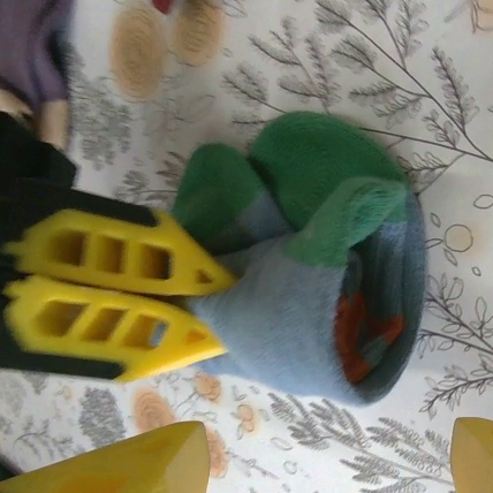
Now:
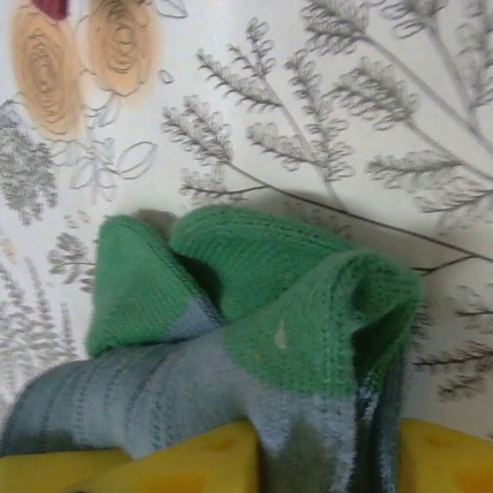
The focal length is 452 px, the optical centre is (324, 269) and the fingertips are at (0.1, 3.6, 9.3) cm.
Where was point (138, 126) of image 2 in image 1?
[203, 85]
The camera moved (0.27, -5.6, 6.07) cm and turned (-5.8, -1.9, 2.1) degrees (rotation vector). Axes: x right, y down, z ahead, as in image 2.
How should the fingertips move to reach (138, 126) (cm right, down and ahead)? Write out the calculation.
In image 1: (203, 85)
Lens distortion: small
With the camera's turn undone = (203, 85) rotated by (5.8, 1.9, -2.1) degrees = (206, 36)
Shift in y = 36 − 126 = -90 px
Pixels from centre = 36 − 269 = -233 px
Depth = (focal length × move down − pixels from centre × move ahead) ÷ shift = (452 × (-5.6) − (-233) × 6.07) ÷ (-90) = (-2531.2 − (-1414.31)) ÷ (-90) = -1116.89 ÷ (-90) = 12.4 cm
Right of the camera = (x − centre x) × depth ÷ focal length = (138 − 324) × 12.4 ÷ 452 = -5.1 cm
Down from the camera = (y − centre y) × depth ÷ focal length = (126 − 269) × 12.4 ÷ 452 = -3.9 cm
Offset = (right, down, depth) − fingertips = (-5.1, -3.9, 12.4) − (0.1, 3.6, 9.3) = (-5.2, -7.5, 3.1) cm
Between the fingers? no
